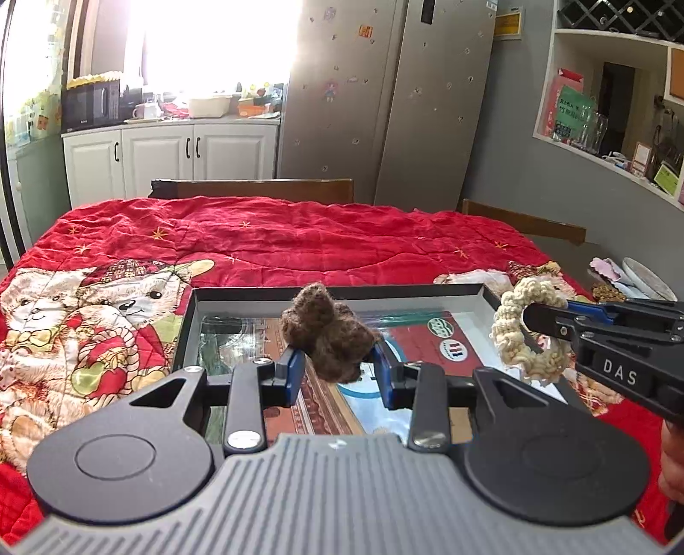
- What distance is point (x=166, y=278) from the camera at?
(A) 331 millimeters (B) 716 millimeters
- A
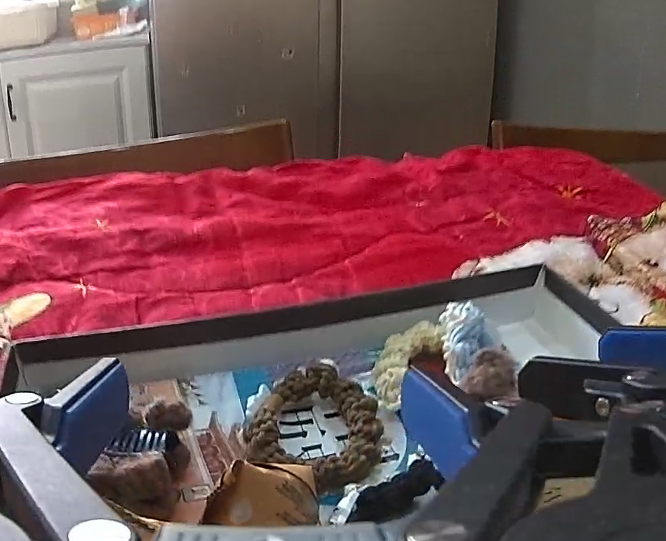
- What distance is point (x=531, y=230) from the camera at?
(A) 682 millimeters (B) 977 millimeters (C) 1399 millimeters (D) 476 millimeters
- D
